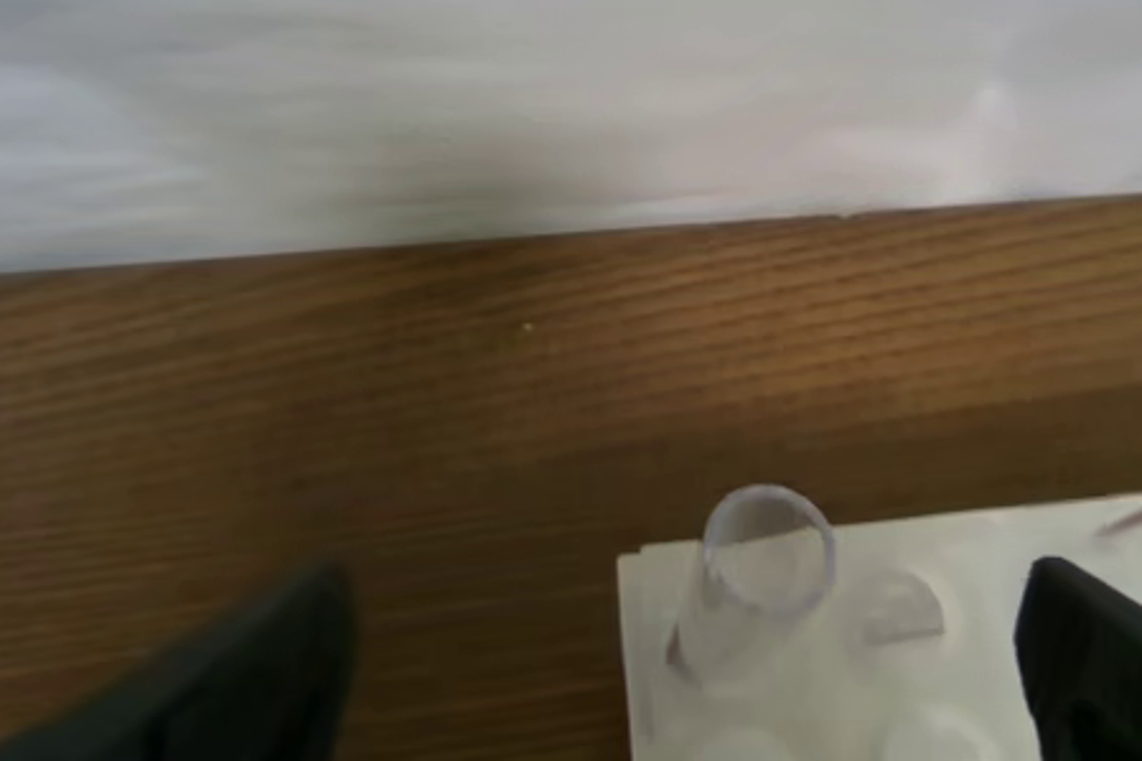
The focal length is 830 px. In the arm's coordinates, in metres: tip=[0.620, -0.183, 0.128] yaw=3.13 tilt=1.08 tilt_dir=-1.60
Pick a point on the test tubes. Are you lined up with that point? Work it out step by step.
Test tubes: at (746, 579)
Where the gripper would land, going straight down: (672, 683)
Error right in the image ≈ 0.013 m
Error up in the image ≈ 0.017 m
Image right, in the arm's axes = (cos(yaw), sin(yaw)) = (cos(3.13), sin(3.13)) = (-1.000, 0.012)
Image up, in the arm's axes = (-sin(yaw), cos(yaw)) = (-0.012, -1.000)
Move = error right · image right + error up · image up = 0.013 · (-1.000, 0.012) + 0.017 · (-0.012, -1.000) = (-0.013, -0.017) m
Target = tip + move = (0.620, -0.183) + (-0.013, -0.017) = (0.607, -0.200) m
Length of the move = √((-0.013)² + (-0.017)²) = 0.021 m
Lined up (within 0.02 m)? 0.021 ≥ 0.02, so no
